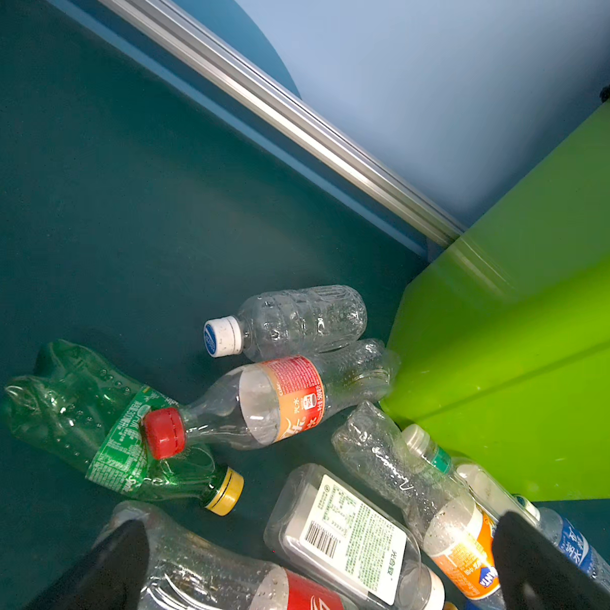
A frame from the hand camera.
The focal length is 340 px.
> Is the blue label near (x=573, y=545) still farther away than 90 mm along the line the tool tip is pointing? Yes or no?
Yes.
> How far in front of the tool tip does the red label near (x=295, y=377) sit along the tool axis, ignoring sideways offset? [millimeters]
155 mm ahead.
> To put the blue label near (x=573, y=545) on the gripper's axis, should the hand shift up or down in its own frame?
Go down.
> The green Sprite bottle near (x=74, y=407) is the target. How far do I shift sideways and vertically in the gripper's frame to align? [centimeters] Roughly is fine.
Go 14 cm left and 4 cm down.
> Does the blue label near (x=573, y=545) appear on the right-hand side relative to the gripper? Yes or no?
Yes.
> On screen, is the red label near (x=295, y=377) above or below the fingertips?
In the image, the red label near (x=295, y=377) is above the fingertips.
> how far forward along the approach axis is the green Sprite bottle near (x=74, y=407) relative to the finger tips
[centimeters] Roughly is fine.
10 cm along the approach axis.
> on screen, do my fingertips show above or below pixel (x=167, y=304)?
In the photo, the fingertips are below pixel (x=167, y=304).
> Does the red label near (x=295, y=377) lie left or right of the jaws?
For the red label near (x=295, y=377), it's left.
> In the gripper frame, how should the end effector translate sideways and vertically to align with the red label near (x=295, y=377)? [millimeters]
You'd move 15 mm left and 62 mm down.
